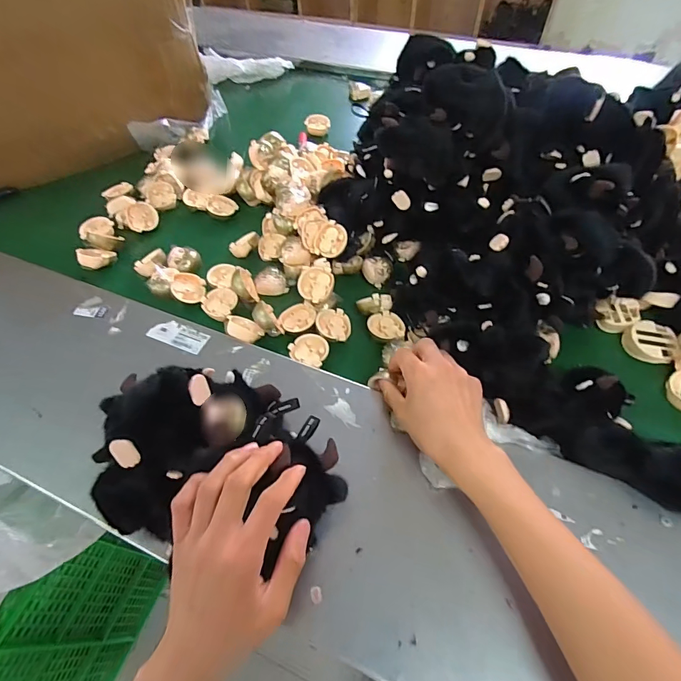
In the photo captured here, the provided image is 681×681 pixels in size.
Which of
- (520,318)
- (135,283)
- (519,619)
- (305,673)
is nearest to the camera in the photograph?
(519,619)

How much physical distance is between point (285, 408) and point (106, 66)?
807mm

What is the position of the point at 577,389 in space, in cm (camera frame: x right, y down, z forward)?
(25.3, 5.2, 42.5)

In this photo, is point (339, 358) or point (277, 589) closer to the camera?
point (277, 589)

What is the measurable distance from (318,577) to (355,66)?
1133mm

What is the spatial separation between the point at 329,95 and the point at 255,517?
3.260 ft

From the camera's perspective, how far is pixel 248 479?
1.000 ft

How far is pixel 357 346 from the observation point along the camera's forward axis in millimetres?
534

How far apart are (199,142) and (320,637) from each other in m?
0.863

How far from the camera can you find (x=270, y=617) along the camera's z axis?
0.932ft

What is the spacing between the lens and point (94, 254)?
23.15 inches

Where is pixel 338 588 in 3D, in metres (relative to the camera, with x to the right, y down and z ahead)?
(-0.002, 0.218, 0.350)

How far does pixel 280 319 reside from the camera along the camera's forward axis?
541mm

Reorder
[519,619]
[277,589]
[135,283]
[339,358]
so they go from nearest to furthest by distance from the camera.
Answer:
[277,589] → [519,619] → [339,358] → [135,283]

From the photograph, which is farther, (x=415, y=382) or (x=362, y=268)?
(x=362, y=268)

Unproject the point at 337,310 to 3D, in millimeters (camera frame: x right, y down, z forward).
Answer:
(-4, -41, 542)

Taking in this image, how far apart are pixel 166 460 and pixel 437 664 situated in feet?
0.903

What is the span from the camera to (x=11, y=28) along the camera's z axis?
0.651 metres

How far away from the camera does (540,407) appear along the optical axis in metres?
0.414

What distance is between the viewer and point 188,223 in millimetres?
667

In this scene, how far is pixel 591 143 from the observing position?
0.523 metres

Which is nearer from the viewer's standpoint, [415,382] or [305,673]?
[415,382]

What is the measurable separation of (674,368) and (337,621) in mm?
473
